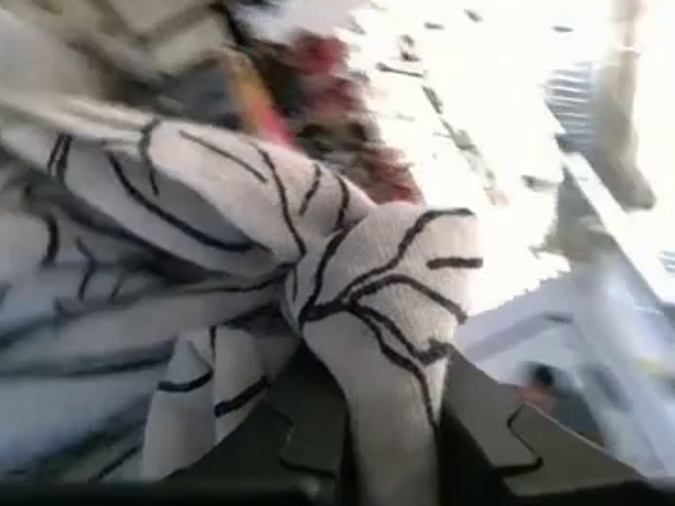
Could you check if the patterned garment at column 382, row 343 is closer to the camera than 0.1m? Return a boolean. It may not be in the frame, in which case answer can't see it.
true
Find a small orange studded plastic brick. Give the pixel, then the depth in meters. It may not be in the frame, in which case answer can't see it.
can't see it
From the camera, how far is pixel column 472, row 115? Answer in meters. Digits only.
3.85
